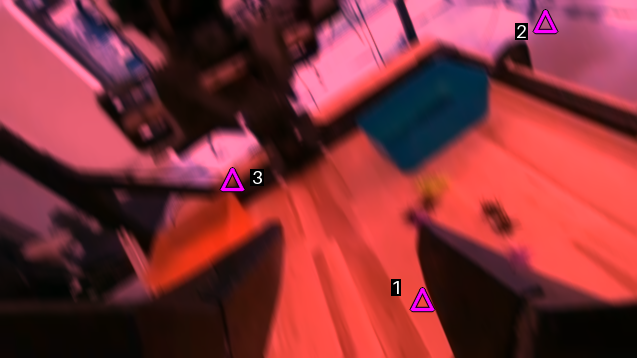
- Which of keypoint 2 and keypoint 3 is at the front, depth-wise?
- Should be keypoint 3.
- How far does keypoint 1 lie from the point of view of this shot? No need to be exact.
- It's 0.36 m away.
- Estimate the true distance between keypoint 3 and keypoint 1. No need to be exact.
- 0.55 m or so.
